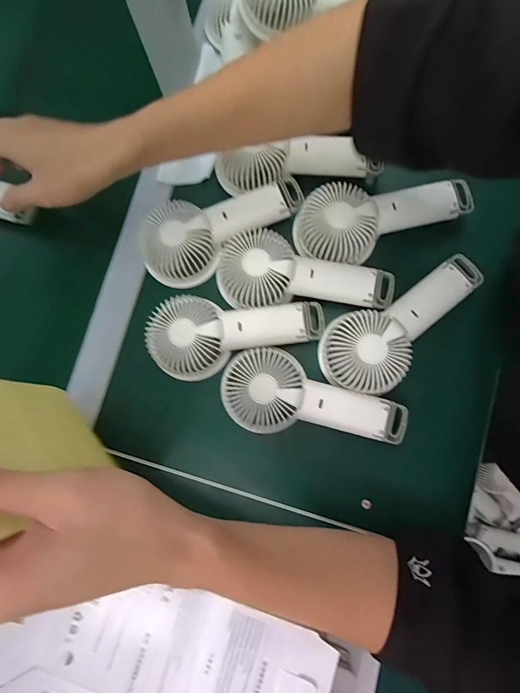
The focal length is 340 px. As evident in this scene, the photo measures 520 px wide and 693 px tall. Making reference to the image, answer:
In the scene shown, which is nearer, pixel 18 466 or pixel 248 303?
pixel 18 466

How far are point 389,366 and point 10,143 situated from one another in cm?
37.4

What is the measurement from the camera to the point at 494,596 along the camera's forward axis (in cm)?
24.4

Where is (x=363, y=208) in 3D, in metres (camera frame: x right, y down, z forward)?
(0.105, -0.140, 0.347)

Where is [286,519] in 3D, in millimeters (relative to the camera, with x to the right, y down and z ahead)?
(28, 177, 349)

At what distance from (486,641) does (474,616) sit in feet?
0.045

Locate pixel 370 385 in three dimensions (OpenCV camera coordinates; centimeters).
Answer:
(10.9, 3.9, 33.7)

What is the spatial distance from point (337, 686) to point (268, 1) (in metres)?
0.634

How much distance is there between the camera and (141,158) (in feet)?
0.930

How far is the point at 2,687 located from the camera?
0.854 ft

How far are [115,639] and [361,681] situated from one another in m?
0.239

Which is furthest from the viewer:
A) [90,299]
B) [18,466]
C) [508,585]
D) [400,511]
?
[90,299]

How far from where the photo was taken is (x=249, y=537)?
0.223m

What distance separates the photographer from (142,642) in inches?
10.44

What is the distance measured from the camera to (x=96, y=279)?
0.519 m

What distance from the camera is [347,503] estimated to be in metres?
0.358

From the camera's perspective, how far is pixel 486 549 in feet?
2.540

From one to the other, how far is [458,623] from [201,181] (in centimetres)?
46.5

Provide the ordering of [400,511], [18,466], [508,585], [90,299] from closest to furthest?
[18,466]
[508,585]
[400,511]
[90,299]

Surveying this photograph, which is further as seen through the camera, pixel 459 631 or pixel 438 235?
pixel 438 235

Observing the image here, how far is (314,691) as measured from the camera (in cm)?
25.5

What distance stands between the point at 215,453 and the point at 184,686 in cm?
19.0

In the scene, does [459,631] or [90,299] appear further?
[90,299]
